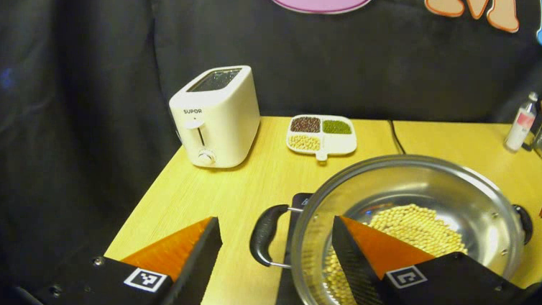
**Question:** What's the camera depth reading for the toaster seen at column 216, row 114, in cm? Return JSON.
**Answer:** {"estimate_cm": 34.8}

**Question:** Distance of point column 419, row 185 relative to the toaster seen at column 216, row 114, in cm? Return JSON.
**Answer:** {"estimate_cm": 31.4}

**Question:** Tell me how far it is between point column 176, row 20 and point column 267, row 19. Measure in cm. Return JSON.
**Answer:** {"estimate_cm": 23.7}

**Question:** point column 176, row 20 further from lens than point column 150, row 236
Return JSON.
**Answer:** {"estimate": true}

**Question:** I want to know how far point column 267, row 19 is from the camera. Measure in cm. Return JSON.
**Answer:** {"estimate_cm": 43.7}

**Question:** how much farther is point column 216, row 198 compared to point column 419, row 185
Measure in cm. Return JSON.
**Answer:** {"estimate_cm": 13.3}

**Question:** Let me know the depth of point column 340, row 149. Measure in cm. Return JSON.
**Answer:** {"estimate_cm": 46.3}

